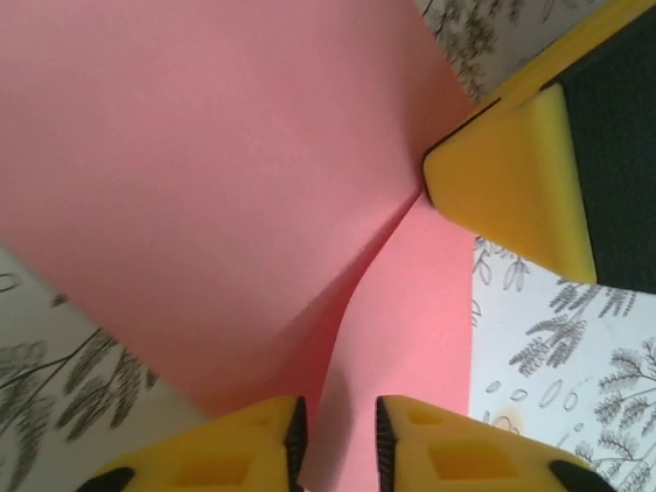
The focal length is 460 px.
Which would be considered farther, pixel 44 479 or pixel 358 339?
pixel 358 339

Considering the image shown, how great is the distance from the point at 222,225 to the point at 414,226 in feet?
0.154

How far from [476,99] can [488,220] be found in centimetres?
4.1

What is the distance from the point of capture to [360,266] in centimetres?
10.6

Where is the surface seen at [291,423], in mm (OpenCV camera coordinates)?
(-7, 32, 81)

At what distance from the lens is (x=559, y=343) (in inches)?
5.61

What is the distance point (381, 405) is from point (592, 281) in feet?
0.146

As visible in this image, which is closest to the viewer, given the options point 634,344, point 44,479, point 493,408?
point 44,479

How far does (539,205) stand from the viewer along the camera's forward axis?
0.255 feet

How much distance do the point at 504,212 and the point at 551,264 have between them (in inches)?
0.50

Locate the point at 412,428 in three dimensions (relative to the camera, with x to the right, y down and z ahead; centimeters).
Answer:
(1.4, 3.0, 7.4)

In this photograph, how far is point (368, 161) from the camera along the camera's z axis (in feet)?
0.341

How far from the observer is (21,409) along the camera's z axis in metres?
0.079

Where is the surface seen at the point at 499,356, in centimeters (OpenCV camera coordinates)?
(5.0, 3.2, 13.1)

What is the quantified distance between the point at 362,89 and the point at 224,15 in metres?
0.032

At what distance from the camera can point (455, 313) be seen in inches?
4.77

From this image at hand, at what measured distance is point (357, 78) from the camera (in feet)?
0.330

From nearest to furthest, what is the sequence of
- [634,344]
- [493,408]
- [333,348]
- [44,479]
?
[44,479]
[333,348]
[493,408]
[634,344]

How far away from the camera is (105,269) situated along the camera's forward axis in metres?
0.083

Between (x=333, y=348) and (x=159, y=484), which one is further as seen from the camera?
(x=333, y=348)

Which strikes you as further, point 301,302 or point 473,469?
point 301,302

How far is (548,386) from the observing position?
142 mm

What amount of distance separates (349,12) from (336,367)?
0.079 metres
